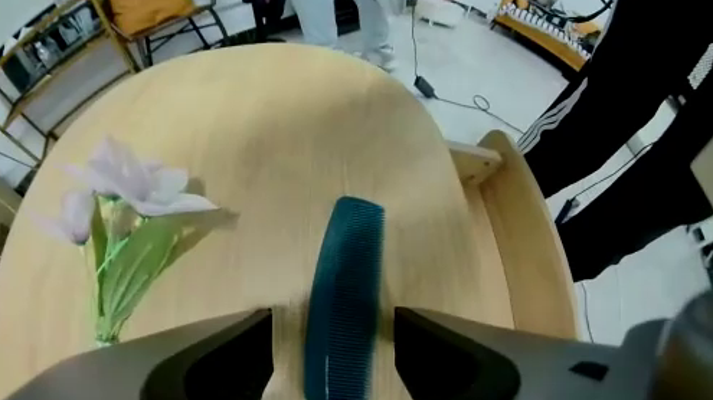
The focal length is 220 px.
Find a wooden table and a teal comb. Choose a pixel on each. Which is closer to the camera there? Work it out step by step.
Wooden table: at (251, 153), depth: about 16.1 cm
Teal comb: at (346, 301), depth: about 10.9 cm
Depths: 10.9 < 16.1
Answer: teal comb
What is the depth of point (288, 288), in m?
0.116
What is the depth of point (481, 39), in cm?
149.0
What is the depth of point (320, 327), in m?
0.103
